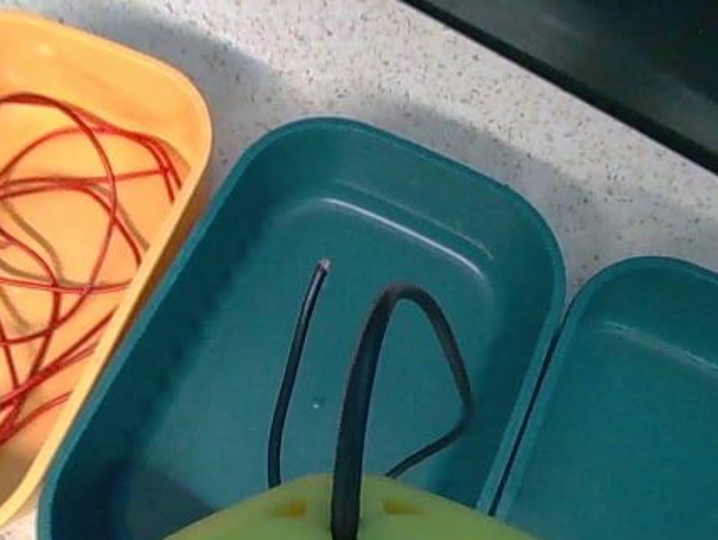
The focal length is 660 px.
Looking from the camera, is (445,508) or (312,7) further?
(312,7)

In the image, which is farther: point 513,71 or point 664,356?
point 513,71

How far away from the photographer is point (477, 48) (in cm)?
42.8

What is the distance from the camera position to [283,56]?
412 millimetres

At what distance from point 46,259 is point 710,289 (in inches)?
13.21

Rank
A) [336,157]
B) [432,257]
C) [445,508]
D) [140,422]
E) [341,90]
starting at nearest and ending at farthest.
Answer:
1. [445,508]
2. [140,422]
3. [336,157]
4. [432,257]
5. [341,90]

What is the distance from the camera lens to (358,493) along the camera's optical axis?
7.8cm

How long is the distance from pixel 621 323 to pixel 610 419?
2.01 inches

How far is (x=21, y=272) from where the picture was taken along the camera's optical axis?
343mm

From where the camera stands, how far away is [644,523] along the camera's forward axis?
0.330m

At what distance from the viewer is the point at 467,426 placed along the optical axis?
32.9cm

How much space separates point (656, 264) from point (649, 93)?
14.1 centimetres

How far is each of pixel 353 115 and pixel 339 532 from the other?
351 millimetres

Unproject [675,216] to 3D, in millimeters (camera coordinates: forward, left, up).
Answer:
(398, -189, 32)

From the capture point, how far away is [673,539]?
329 millimetres

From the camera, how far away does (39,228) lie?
0.352 meters

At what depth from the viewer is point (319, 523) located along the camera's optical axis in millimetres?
75

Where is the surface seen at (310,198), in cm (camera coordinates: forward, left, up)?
(36.6, 2.7, 4.0)

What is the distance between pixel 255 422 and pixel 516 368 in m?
0.130

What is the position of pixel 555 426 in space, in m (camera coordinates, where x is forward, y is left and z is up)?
(0.342, -0.101, -0.080)

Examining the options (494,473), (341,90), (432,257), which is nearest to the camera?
(494,473)

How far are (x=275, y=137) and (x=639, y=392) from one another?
231 mm

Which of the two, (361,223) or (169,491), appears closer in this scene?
(169,491)
